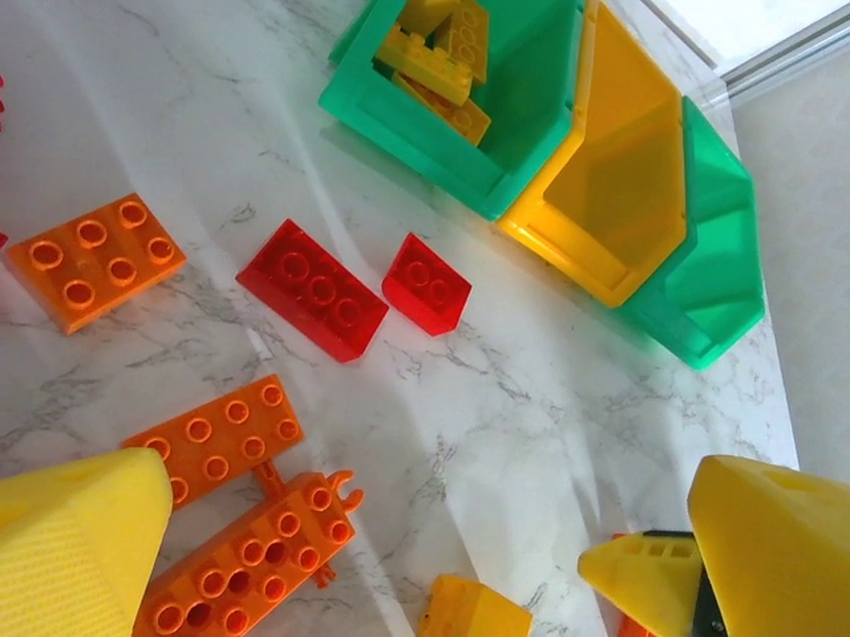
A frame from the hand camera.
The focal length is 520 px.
Should someone behind the camera, looking the same way, grab the yellow-orange bin at (624,174) with their right or left hand to avoid reaching across their body?
A: right
B: left
Answer: A: right
Is the right half of the image free of the part of the yellow-orange bin at (624,174)?
A: no
B: yes
Answer: A: no
If you stood in front of the camera, facing it, which way, right or left, would you turn your head to look straight at the orange bricks at (214,439)?
A: left
B: right
Answer: B: right
